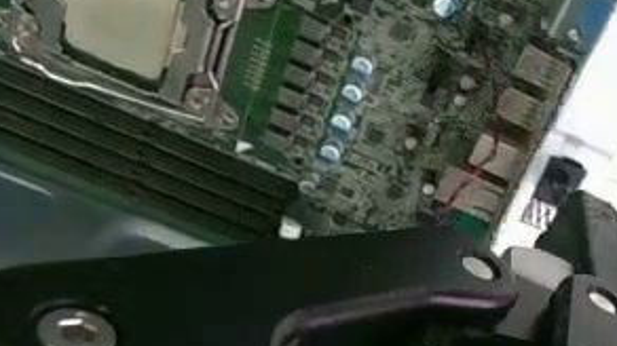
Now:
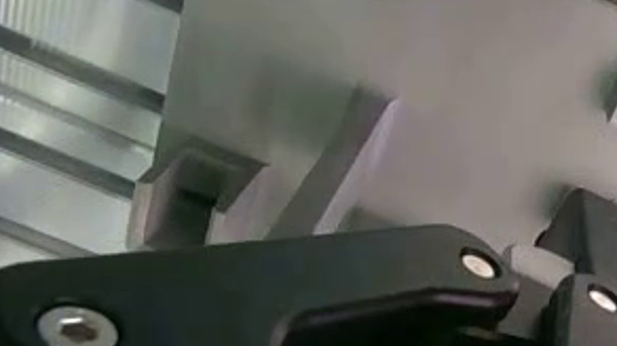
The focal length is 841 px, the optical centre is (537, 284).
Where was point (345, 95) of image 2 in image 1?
out of view
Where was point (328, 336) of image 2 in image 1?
on the gripper
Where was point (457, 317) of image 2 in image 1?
on the gripper
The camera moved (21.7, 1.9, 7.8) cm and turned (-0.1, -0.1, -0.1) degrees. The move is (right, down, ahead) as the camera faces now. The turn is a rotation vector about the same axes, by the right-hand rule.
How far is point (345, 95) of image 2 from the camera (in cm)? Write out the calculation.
Same point in image 1: out of view, so can't triangulate
Depth by eye ≈ 28.9 cm
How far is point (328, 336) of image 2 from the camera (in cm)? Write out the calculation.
Same point in image 1: it moves with the camera, so can't triangulate
Depth by eye ≈ 9.6 cm
